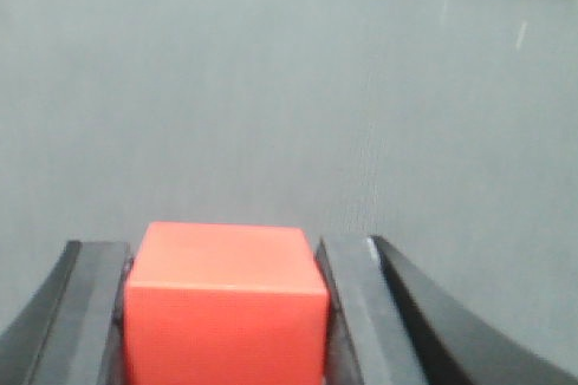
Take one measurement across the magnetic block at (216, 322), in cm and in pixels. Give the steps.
Real size: about 3.3 cm
Edges: (124, 322), (325, 322)
Size in pixels = 325 - 124 = 201 px
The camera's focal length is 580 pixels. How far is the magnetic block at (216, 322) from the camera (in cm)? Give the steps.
Distance from the camera = focal length * real size / size in pixels = 580 * 3.3 / 201 = 9.5 cm
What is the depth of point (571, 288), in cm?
39.7
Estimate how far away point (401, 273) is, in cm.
9.9
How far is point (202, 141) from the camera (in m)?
0.506
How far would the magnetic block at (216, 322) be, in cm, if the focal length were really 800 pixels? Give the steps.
Distance from the camera = focal length * real size / size in pixels = 800 * 3.3 / 201 = 13.1 cm
